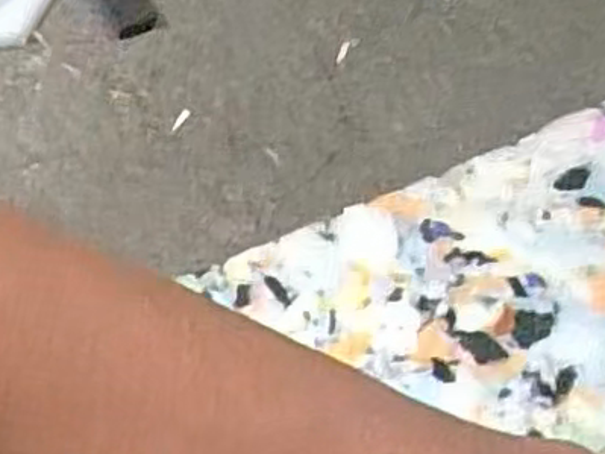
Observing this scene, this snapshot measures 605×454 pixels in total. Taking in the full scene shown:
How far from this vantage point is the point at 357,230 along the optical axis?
0.425m

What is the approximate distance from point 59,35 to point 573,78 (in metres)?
0.275

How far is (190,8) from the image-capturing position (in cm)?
55.6

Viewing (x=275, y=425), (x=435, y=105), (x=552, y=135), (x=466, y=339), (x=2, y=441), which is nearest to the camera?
(x=2, y=441)

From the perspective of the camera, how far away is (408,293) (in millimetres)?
406

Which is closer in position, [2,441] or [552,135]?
[2,441]

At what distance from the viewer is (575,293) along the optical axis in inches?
16.11

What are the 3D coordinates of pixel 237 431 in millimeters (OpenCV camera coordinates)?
(-15, 48, 235)

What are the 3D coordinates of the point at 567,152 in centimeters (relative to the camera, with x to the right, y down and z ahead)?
(11.9, -3.3, 45.5)

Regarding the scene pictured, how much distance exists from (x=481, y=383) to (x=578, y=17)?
0.264 meters

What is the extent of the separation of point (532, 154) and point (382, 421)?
223 millimetres

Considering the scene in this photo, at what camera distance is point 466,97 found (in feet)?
1.693

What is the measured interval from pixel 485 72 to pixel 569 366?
19.5 centimetres

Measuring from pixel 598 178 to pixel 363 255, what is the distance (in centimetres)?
11.3

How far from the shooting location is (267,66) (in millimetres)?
533

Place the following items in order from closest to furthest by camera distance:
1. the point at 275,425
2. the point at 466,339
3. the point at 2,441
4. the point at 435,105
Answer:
the point at 2,441 < the point at 275,425 < the point at 466,339 < the point at 435,105

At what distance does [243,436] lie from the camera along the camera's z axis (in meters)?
0.235

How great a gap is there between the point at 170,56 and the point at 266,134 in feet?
0.247

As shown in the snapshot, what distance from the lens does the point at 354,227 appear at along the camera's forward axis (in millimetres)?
427

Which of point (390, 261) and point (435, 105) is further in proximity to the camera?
point (435, 105)

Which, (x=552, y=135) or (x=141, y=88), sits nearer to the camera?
(x=552, y=135)

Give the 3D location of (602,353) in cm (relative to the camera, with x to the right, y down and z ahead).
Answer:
(11.4, 4.8, 39.0)

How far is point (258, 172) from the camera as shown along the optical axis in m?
0.487
